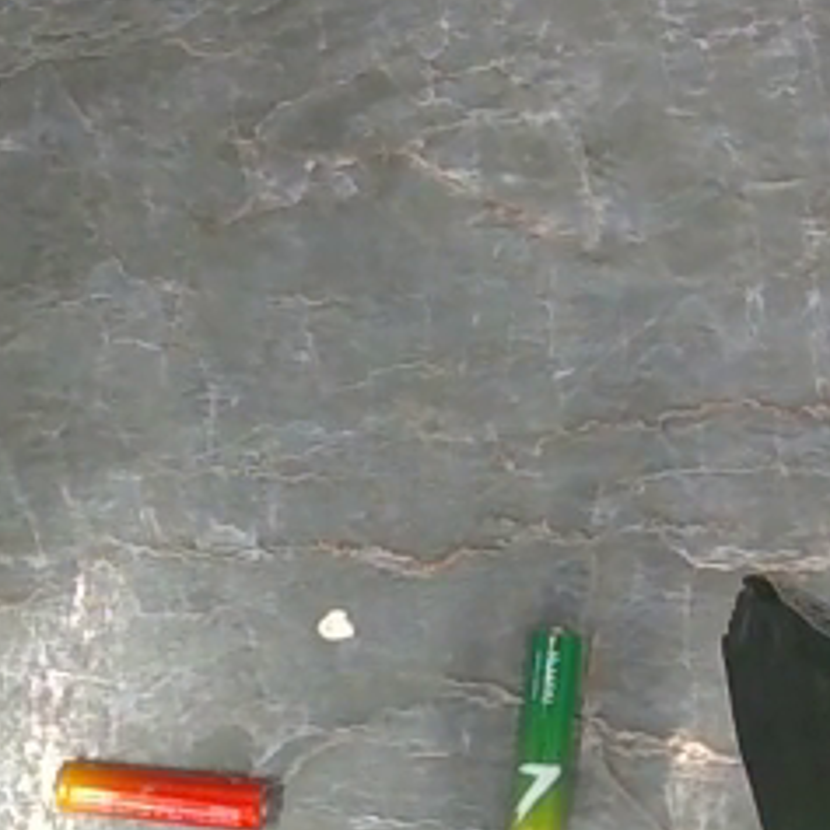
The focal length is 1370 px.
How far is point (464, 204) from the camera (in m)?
0.30
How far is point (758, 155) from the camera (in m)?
0.29
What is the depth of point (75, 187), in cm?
30.9
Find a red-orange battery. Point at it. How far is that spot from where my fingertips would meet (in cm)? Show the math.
Where the fingertips would meet: at (337, 618), depth ≈ 14.9 cm
Red-orange battery: at (162, 803), depth ≈ 27.7 cm
Ahead = object depth - fingertip depth = 27.7 - 14.9 = 12.8 cm
Right of the fingertips ≈ -3.7 cm
Down from the fingertips ≈ 5.3 cm
Straight-line distance = √(ahead² + right² + down²) = √(12.8² + (-3.7)² + 5.3²) = 14.3 cm
